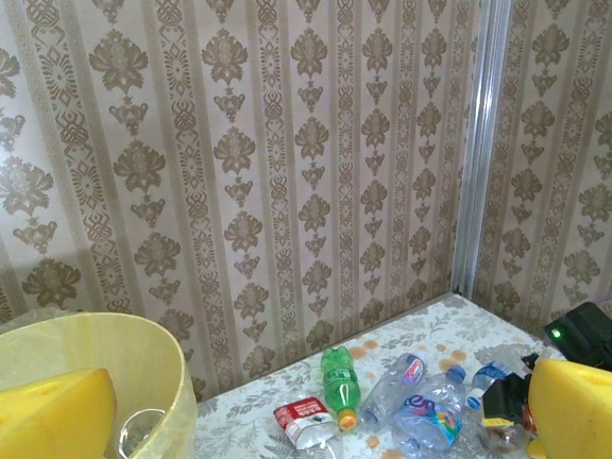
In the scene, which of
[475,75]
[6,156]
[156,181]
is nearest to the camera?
[6,156]

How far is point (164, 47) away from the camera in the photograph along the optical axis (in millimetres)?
541

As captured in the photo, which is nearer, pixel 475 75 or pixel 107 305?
pixel 107 305

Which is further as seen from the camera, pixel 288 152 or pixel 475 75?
pixel 475 75

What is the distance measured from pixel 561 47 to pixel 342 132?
0.427 m

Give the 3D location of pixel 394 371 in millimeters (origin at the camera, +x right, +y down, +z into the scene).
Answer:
(157, 251, 725)

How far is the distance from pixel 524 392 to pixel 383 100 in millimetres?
528

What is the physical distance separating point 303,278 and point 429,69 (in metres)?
0.472

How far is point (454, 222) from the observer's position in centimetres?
99.1

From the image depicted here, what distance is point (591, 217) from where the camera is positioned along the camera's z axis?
0.765 metres

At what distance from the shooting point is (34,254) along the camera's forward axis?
53.7 cm

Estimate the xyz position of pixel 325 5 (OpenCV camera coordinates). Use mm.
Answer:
(31, -348, 643)

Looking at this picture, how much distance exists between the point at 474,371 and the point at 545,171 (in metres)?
0.419

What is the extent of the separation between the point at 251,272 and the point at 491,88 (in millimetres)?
625

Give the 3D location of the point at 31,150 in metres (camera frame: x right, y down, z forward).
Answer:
(-0.332, -0.096, 0.501)

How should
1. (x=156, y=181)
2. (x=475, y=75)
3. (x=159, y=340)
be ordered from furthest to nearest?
(x=475, y=75) > (x=156, y=181) > (x=159, y=340)

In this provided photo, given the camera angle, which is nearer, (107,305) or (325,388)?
(107,305)

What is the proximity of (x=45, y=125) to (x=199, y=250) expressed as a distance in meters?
0.269

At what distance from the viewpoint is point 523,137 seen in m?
0.841

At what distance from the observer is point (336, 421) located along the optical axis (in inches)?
26.33

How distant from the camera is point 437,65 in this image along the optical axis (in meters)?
0.803

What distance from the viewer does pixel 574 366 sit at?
85 mm

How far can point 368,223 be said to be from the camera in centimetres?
84.1
